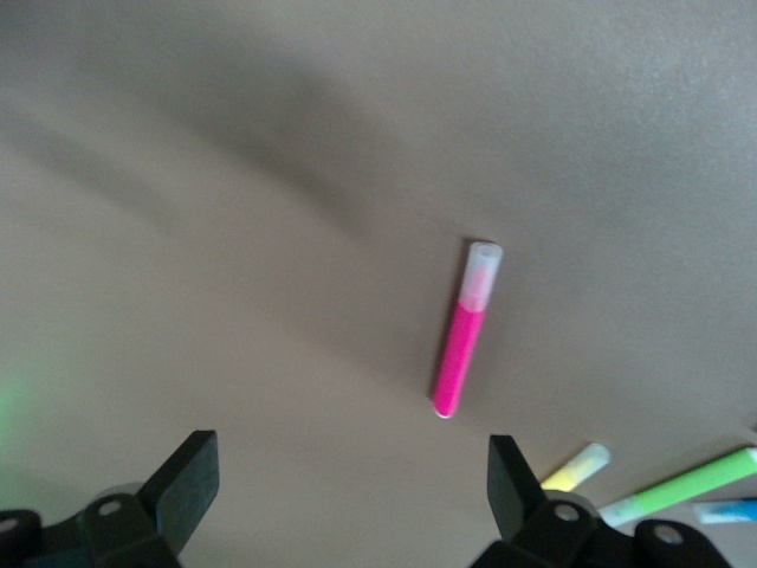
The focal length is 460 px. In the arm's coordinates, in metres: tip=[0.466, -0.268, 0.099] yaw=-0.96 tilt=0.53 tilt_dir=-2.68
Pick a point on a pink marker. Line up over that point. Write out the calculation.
Pink marker: at (485, 255)
Spot straight below the gripper: (377, 291)
Error right in the picture: about 0.054 m
Error up in the picture: about 0.028 m
Picture right, in the arm's axes = (cos(yaw), sin(yaw)) = (cos(-0.96), sin(-0.96)) = (0.574, -0.819)
Picture up, in the arm's axes = (-sin(yaw), cos(yaw)) = (0.819, 0.574)
Move = error right * picture right + error up * picture up = 0.054 * (0.574, -0.819) + 0.028 * (0.819, 0.574) = (0.054, -0.028) m
Target = tip + move = (0.466, -0.268) + (0.054, -0.028) = (0.520, -0.296) m
Length of the move = sqrt(0.054^2 + (-0.028)^2) = 0.061 m
Lined up to begin with (within 0.02 m)? 0.061 >= 0.02, so no
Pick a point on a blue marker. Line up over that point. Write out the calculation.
Blue marker: at (716, 511)
Spot straight below the gripper: (377, 291)
Error right in the picture: about 0.267 m
Error up in the picture: about -0.217 m
Picture right, in the arm's axes = (cos(yaw), sin(yaw)) = (cos(-0.96), sin(-0.96)) = (0.574, -0.819)
Picture up, in the arm's axes = (-sin(yaw), cos(yaw)) = (0.819, 0.574)
Move = error right * picture right + error up * picture up = 0.267 * (0.574, -0.819) + (-0.217) * (0.819, 0.574) = (-0.024, -0.343) m
Target = tip + move = (0.466, -0.268) + (-0.024, -0.343) = (0.442, -0.611) m
Length of the move = sqrt((-0.024)^2 + (-0.343)^2) = 0.344 m
Lined up to begin with (within 0.02 m)? 0.344 >= 0.02, so no
